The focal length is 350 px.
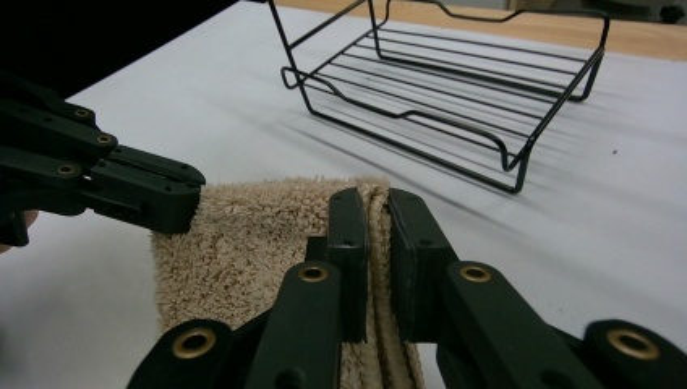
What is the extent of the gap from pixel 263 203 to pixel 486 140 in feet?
0.645

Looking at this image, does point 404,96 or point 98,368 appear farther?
point 404,96

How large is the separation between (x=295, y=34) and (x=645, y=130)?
39.2 cm

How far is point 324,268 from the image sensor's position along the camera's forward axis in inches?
2.61

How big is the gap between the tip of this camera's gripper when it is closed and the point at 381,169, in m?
0.153

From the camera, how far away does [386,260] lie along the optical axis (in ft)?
0.303

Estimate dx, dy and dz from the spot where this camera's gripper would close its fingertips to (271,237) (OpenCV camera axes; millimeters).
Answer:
(-32, 7, 1)

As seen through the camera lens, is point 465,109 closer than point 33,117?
No

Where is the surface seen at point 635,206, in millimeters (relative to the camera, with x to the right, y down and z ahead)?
(165, 7, 197)

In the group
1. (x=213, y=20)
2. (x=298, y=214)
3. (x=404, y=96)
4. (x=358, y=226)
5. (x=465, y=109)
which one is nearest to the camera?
(x=358, y=226)

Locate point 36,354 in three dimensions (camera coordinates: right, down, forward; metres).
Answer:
(-0.194, 0.102, 0.222)

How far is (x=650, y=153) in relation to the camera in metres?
0.218

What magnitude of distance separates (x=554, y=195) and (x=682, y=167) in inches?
2.89

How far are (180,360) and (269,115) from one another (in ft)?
1.055

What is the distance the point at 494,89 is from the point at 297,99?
185 mm

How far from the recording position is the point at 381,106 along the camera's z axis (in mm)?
316

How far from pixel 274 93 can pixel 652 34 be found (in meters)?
0.365

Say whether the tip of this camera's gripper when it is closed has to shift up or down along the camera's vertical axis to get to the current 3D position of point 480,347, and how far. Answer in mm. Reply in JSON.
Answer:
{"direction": "down", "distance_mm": 17}

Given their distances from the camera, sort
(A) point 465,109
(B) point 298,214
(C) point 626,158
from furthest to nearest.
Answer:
(A) point 465,109 → (C) point 626,158 → (B) point 298,214

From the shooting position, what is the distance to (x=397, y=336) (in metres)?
0.084

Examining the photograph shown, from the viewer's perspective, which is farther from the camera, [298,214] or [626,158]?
[626,158]

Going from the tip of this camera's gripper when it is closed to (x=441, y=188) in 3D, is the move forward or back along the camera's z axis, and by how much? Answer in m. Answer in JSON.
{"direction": "forward", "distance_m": 0.125}

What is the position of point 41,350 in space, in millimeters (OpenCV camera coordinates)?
(-192, 100, 223)

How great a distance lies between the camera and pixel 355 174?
0.265 meters

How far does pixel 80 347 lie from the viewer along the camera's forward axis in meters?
0.218

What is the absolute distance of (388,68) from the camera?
356 mm

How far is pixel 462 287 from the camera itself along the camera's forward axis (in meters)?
0.063
